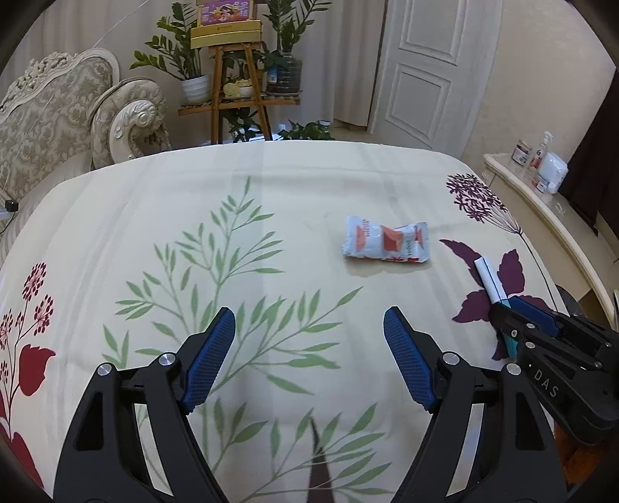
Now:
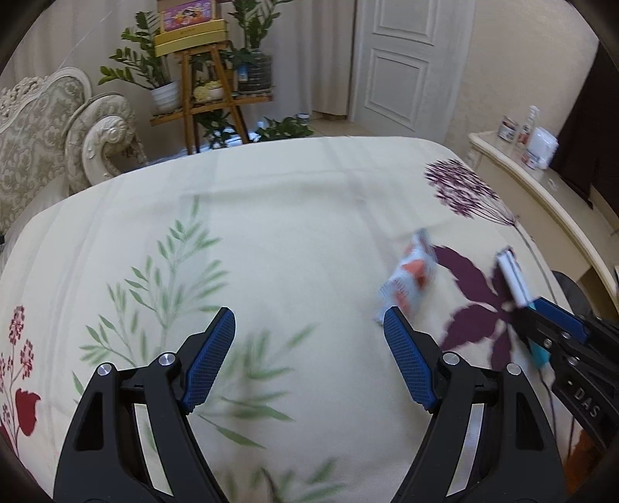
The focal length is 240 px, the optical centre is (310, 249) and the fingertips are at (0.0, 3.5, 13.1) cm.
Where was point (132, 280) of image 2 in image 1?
[183, 242]
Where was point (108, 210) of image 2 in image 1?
[152, 180]
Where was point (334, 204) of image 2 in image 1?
[371, 198]
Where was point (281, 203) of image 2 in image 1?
[326, 191]
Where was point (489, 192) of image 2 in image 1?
[499, 204]
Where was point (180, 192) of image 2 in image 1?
[231, 171]
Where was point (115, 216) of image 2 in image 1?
[160, 186]
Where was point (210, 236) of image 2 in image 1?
[262, 212]
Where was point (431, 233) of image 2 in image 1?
[451, 230]
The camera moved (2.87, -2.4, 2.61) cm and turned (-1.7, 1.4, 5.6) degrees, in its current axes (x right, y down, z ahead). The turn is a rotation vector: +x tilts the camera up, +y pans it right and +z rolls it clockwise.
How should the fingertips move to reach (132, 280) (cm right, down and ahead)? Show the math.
Same point in image 1: (183, 242)
Lens distortion: too large to triangulate
Depth by eye ≈ 14.3 cm
Right of the camera ≈ -13.5 cm
Down from the camera ≈ 2.3 cm
Offset = (right, down, depth) - fingertips = (-13.5, 2.3, 14.3) - (0.0, 3.5, 13.1) = (-13.5, -1.2, 1.2) cm
Between the fingers? no
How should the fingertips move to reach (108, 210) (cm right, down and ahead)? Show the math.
Same point in image 1: (152, 180)
Lens distortion: too large to triangulate
Depth by eye ≈ 19.4 cm
Right of the camera ≈ -22.8 cm
Down from the camera ≈ -4.4 cm
Offset = (right, down, depth) - fingertips = (-22.8, -4.4, 19.4) - (0.0, 3.5, 13.1) = (-22.8, -7.9, 6.3) cm
Between the fingers? no
